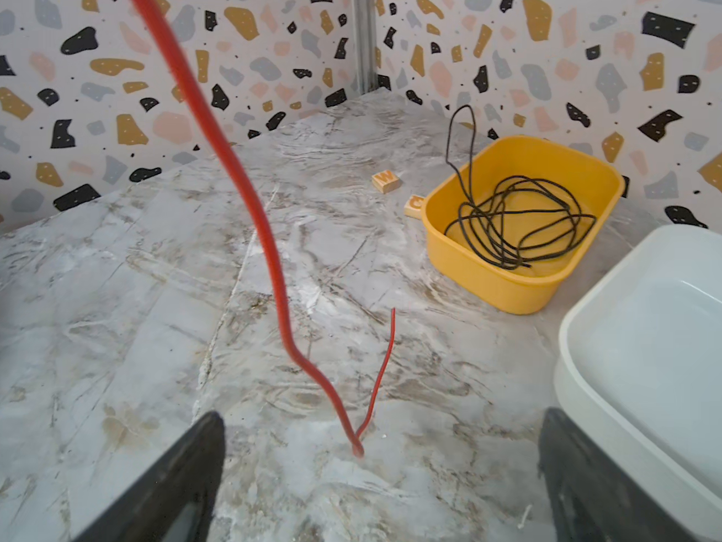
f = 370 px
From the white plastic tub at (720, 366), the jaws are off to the left as seen in the photo.
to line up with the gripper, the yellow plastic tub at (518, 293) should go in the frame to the left.
